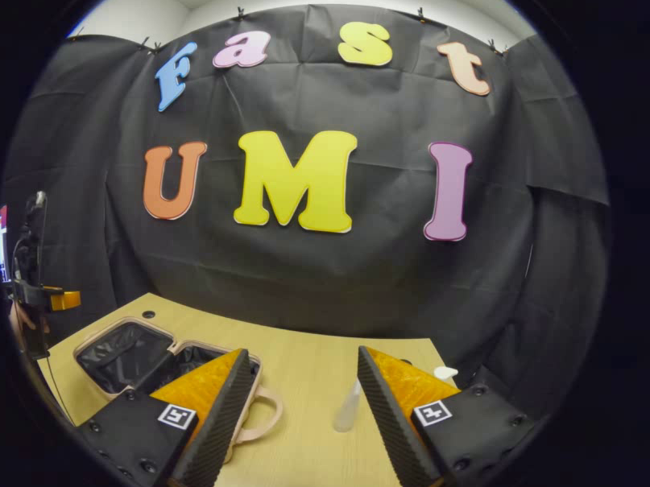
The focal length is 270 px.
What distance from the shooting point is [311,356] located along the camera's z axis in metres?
0.665

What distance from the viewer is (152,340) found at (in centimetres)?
56.4

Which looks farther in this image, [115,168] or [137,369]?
[115,168]

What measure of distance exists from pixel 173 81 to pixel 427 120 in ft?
3.480

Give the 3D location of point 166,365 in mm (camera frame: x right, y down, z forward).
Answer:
(-386, 350, 470)

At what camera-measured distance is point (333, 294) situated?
0.770m

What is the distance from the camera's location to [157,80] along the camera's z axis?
2.477ft

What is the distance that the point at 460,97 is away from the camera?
617 millimetres

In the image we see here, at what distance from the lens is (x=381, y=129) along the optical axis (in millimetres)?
665

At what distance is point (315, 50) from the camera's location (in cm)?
63.7

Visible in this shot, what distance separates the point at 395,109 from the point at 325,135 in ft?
0.783

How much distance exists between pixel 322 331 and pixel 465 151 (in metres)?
0.796

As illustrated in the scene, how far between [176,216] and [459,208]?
0.966 m

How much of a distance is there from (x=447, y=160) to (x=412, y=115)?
18.8cm

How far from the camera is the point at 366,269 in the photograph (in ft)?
2.390

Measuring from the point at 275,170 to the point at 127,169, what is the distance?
74.4 centimetres

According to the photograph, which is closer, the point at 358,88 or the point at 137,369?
the point at 137,369

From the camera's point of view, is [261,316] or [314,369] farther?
[261,316]

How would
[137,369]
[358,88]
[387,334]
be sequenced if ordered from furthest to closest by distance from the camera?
[387,334]
[358,88]
[137,369]

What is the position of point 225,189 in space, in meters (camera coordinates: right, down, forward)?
(-0.327, -0.202, 0.772)

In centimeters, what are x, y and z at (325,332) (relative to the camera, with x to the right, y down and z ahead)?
(0.4, 34.4, 81.2)

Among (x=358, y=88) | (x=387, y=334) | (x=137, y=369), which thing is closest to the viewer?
(x=137, y=369)

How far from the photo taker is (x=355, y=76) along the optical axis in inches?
25.55
